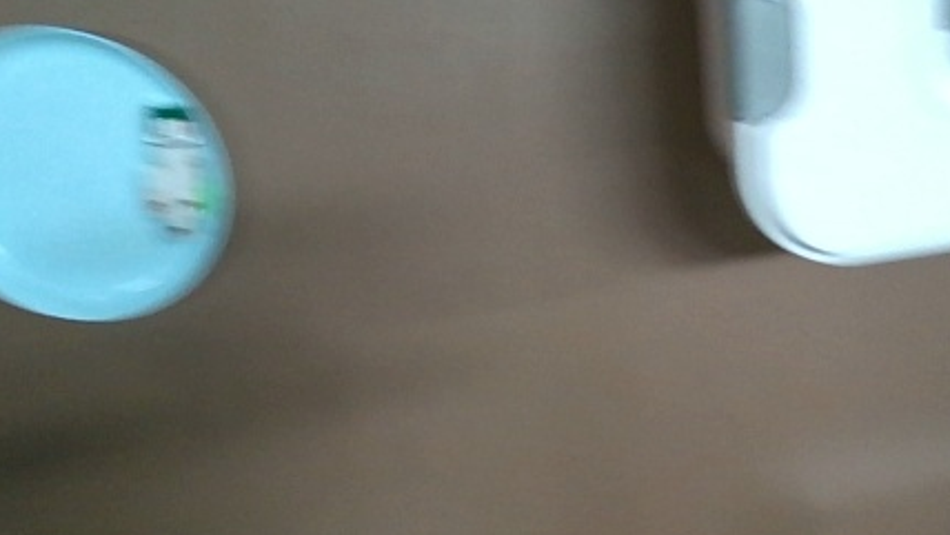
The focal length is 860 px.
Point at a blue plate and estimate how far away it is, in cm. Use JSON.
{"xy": [65, 172], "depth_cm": 54.7}
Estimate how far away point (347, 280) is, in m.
0.599
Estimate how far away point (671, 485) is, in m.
0.692
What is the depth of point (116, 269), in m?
0.571
